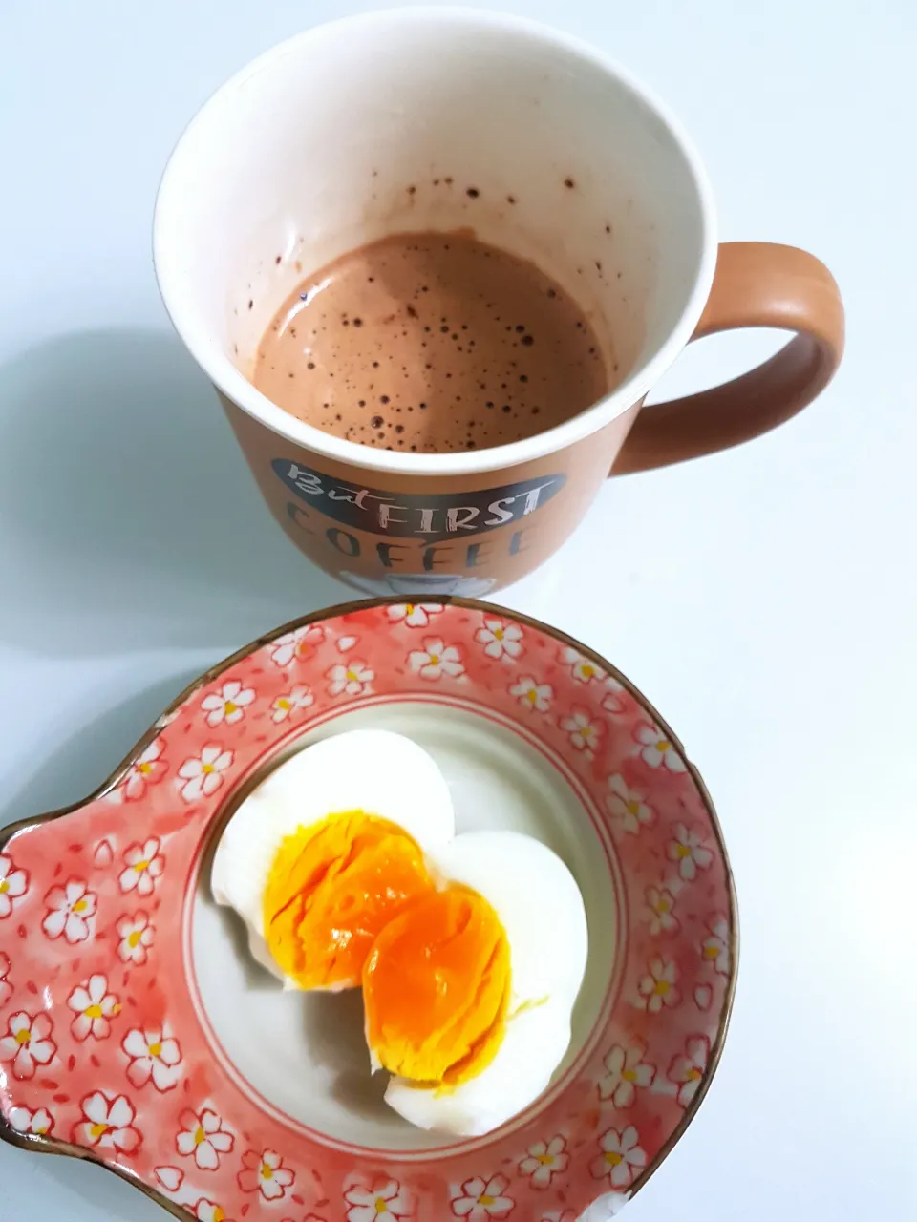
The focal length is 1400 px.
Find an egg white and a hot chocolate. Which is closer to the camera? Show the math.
Egg white: at (532, 980), depth ~ 25.1 cm
Hot chocolate: at (432, 348), depth ~ 27.8 cm
Comparison: 25.1 < 27.8
Closer to the camera: egg white
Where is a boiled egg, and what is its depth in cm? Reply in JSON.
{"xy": [479, 985], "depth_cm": 25.1}
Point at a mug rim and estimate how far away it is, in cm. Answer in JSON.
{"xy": [461, 459], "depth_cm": 20.7}
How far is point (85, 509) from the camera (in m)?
0.294
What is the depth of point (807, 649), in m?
0.295
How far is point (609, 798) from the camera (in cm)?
26.9
